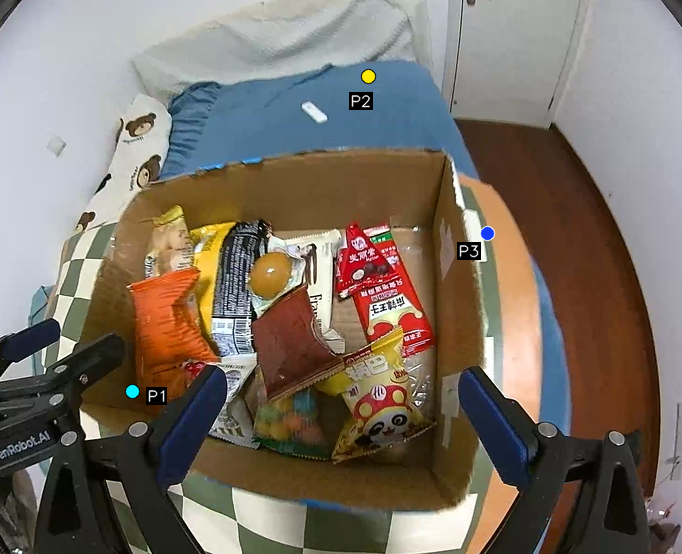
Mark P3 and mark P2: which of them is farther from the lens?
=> Mark P2
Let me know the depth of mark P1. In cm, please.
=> 24.0 cm
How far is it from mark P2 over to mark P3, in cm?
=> 118.1 cm
